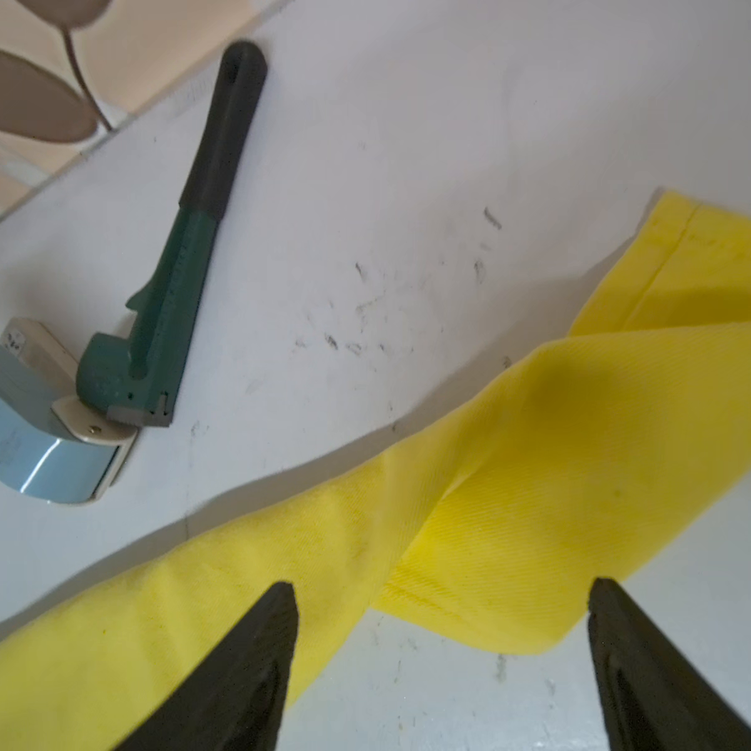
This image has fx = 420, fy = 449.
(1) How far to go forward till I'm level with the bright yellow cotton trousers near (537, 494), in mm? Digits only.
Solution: 66
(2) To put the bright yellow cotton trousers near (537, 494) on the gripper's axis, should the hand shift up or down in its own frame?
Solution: down
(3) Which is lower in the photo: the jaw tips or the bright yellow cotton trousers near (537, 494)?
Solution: the jaw tips
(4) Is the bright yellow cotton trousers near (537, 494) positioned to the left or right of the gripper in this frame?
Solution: right
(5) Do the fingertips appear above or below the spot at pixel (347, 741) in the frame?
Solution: above
